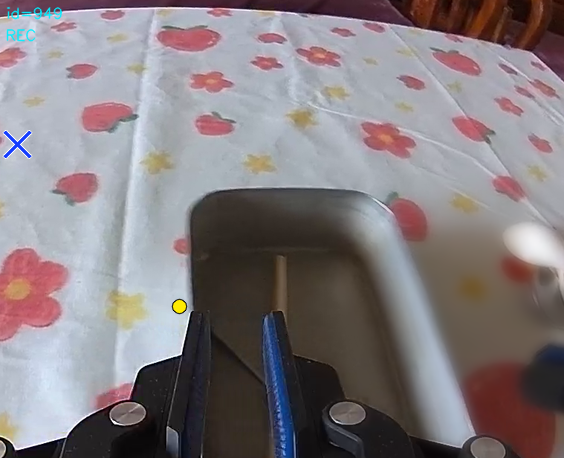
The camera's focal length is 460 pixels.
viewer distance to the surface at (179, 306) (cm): 26.7
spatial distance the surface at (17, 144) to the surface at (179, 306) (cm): 21.8
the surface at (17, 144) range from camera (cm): 34.2
